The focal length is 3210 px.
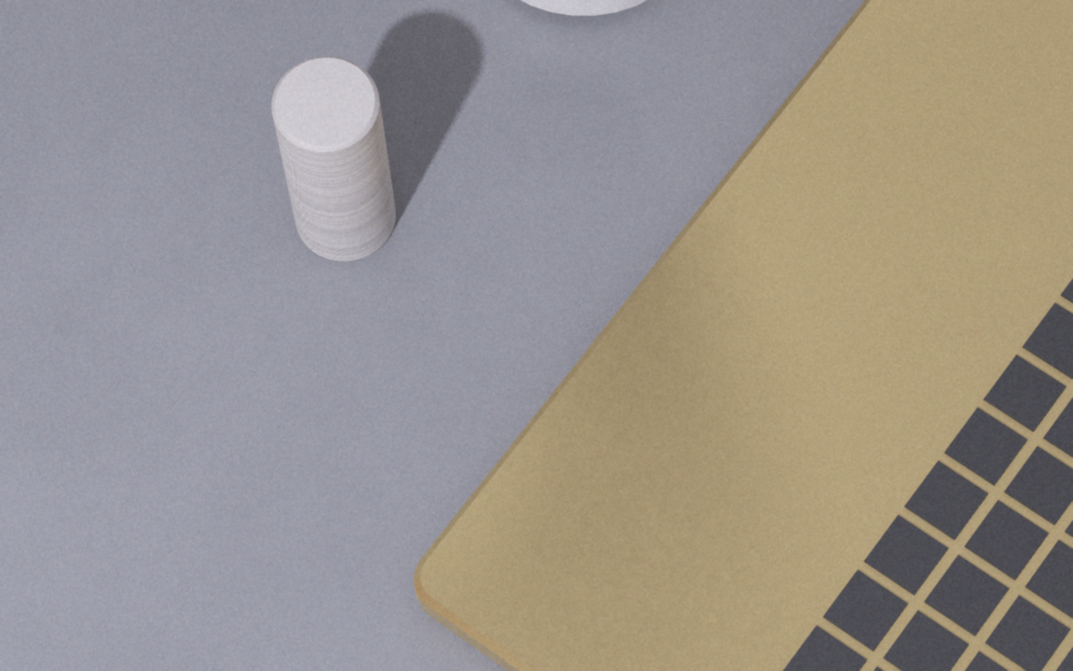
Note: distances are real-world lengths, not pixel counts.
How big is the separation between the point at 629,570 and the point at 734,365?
2.57 inches

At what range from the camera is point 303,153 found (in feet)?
2.747

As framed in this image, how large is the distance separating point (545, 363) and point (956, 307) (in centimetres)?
11.3

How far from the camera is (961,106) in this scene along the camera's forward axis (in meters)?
0.899

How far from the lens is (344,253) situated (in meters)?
0.891

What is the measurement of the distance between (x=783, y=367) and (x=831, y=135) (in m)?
0.072

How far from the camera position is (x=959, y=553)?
846 mm

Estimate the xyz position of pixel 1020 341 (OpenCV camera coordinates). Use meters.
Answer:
(0.131, 0.002, 0.870)

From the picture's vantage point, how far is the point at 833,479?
0.855 metres

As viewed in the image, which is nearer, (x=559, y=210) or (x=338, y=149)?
(x=338, y=149)

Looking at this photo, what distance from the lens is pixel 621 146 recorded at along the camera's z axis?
0.910m

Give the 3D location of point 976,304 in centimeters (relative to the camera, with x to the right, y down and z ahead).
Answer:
(12.0, -0.9, 87.4)

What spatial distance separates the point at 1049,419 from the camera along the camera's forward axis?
86.0cm

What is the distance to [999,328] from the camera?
2.859ft

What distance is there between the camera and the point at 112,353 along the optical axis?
0.888 meters

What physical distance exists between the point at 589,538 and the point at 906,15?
0.181 meters

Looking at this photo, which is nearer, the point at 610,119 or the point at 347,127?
the point at 347,127

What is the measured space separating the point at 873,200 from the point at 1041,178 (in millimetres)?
47

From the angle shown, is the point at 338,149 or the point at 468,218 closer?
the point at 338,149

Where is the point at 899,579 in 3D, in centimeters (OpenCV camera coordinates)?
(9.5, 6.4, 84.2)
